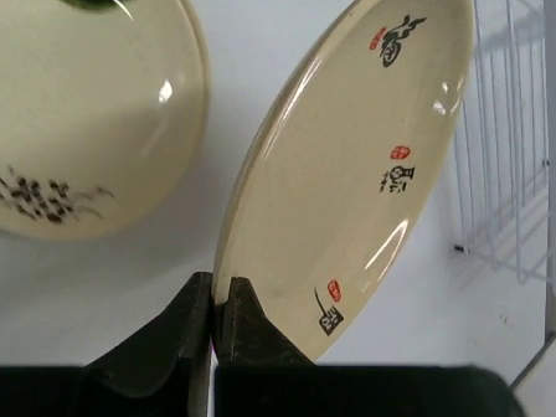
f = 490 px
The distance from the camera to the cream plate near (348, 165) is 7.5 inches.
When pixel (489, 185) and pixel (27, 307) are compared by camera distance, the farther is pixel (489, 185).
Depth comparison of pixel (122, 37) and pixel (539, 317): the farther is pixel (539, 317).
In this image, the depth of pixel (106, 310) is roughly 10.6 inches.
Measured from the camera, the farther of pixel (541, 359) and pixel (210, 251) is pixel (541, 359).
